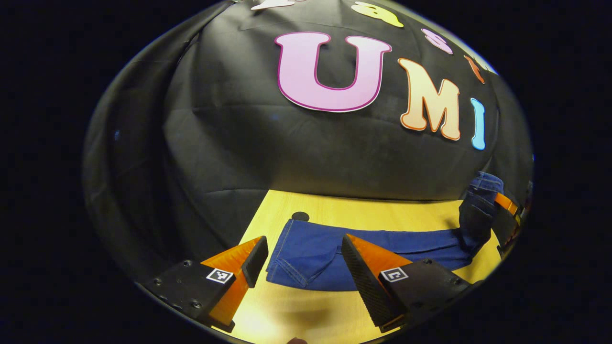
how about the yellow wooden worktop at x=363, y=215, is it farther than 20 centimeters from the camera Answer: yes
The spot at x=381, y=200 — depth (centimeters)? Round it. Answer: The camera is 54 centimeters from the spot at x=381, y=200.
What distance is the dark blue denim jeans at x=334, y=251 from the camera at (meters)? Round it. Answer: 0.32 meters or so.
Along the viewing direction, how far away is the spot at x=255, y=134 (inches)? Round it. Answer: 17 inches, roughly.
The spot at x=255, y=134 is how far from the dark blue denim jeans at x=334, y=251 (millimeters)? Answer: Just about 428 millimeters.
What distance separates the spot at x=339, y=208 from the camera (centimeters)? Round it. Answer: 50 centimeters, roughly.
